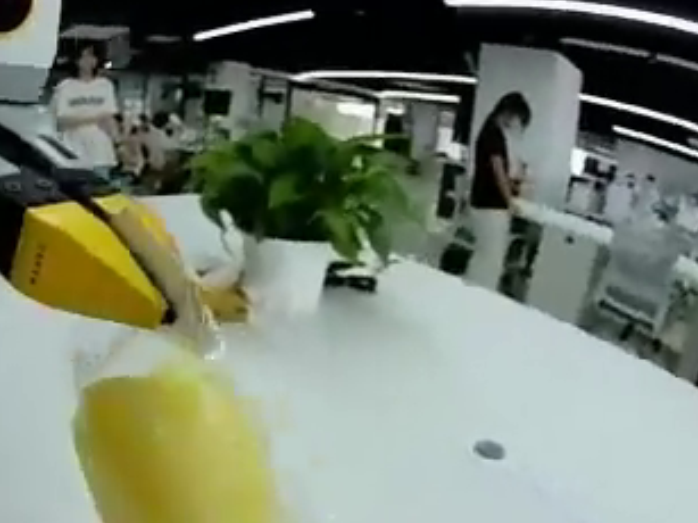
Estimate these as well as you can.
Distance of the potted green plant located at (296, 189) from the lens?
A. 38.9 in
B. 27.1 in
B. 27.1 in
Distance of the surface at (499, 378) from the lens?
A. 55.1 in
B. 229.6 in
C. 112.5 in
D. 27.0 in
D. 27.0 in
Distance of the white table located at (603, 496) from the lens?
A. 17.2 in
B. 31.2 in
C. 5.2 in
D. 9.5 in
A. 17.2 in
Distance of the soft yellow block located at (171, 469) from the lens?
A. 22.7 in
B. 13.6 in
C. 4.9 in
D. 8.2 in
C. 4.9 in
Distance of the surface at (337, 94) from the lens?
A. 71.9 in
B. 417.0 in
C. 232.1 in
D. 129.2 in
C. 232.1 in
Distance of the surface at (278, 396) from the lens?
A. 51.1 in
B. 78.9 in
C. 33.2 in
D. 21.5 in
D. 21.5 in
